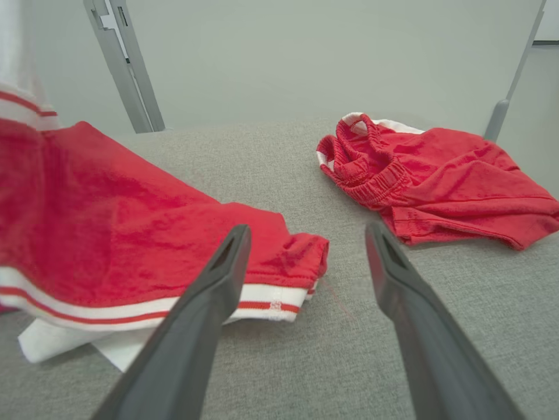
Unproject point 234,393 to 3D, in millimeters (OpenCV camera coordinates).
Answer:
(-24, 96, 150)

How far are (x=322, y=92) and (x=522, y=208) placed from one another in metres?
0.609

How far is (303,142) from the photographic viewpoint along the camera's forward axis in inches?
13.92

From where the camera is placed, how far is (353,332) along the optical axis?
169 mm

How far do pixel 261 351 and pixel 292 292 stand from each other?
4.5 cm

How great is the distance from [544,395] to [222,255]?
188 mm

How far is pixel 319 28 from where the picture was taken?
0.635 metres

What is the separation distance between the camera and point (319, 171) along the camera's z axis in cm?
29.5

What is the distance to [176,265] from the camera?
17.7 centimetres

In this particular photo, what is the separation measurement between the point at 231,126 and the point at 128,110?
415 millimetres

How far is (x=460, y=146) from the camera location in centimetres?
26.5

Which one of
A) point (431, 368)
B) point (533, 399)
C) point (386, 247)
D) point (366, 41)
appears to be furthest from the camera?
point (366, 41)

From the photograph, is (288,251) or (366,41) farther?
(366,41)

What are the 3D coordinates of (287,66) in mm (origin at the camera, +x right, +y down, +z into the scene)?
(20, -342, 677)

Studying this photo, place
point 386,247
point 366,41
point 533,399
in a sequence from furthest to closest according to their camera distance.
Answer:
point 366,41, point 533,399, point 386,247

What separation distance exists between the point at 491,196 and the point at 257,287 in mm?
197

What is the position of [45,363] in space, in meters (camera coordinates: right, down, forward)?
(-0.133, 0.087, 0.163)

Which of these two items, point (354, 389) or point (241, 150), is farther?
point (241, 150)

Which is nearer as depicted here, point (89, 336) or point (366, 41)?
point (89, 336)

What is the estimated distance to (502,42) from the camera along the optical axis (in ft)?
2.217

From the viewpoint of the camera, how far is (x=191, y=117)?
0.733 m

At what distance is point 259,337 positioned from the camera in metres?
0.170

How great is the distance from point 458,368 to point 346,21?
0.741 meters
